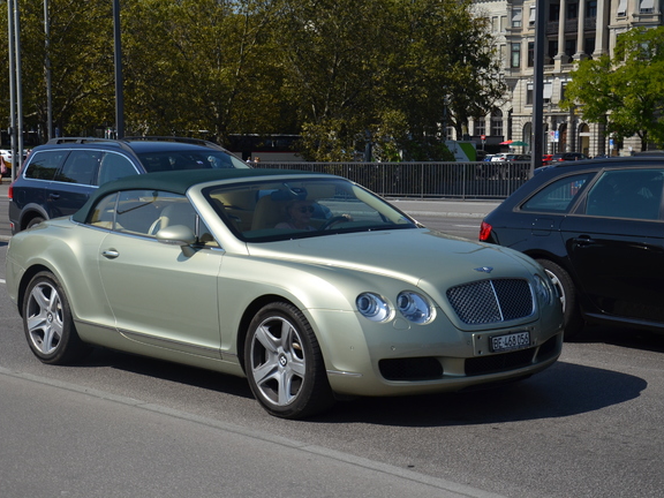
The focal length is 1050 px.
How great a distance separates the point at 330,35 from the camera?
4191 centimetres

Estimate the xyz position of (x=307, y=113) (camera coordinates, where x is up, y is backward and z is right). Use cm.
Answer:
(597, -4616, -109)

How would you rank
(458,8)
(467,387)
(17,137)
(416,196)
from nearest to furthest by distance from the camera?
(467,387)
(416,196)
(17,137)
(458,8)

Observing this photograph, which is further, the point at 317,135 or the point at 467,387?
the point at 317,135

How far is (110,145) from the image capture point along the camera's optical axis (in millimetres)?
13846

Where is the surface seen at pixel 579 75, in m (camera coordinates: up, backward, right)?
(11.28, -68.07, 16.08)

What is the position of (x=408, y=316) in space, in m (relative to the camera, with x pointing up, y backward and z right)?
(-0.36, -5.65, 0.41)

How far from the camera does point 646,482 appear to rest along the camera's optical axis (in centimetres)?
477

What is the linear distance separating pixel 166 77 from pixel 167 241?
4138 cm

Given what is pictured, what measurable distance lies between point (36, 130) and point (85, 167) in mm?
67255

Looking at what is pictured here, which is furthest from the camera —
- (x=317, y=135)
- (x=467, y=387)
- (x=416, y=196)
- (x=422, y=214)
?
(x=317, y=135)

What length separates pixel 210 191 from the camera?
682 centimetres

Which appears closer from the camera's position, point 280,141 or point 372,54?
point 372,54

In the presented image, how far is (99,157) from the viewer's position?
1390 centimetres

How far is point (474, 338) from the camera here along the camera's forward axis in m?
5.71

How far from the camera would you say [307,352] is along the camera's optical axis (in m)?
5.82

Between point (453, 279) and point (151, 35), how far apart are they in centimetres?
4509

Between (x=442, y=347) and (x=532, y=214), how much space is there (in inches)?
137

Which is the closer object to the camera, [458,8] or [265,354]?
[265,354]

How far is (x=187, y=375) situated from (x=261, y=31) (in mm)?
41979

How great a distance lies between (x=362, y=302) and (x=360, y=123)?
37738 mm

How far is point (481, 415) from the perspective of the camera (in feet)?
19.9

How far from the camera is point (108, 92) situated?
49848mm
